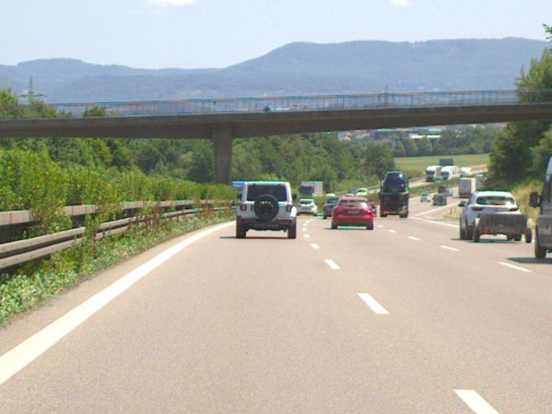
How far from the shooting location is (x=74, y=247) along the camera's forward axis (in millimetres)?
40807

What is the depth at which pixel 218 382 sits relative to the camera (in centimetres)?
1903

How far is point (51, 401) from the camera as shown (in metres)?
17.3

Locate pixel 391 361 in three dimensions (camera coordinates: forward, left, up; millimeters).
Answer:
(21661, -1001, -1322)

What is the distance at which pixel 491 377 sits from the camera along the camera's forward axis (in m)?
19.9

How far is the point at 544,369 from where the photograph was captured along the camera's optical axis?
2094 cm

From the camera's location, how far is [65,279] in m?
34.1

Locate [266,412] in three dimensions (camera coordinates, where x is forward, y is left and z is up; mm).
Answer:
(16690, 63, -1358)

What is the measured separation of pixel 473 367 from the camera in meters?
21.0

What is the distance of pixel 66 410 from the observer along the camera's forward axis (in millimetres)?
16541

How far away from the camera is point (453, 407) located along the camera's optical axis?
17.3 metres

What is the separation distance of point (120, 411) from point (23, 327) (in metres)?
9.44

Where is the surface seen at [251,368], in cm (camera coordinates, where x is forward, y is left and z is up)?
(2045, 20, -131)
